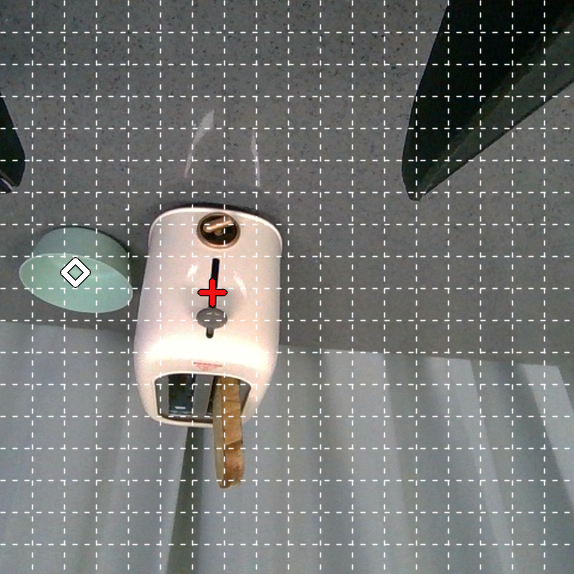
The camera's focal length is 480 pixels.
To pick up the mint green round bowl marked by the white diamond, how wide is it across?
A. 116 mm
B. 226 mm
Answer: A
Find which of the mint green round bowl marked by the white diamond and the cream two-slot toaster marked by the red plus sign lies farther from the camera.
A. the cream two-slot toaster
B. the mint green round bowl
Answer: B
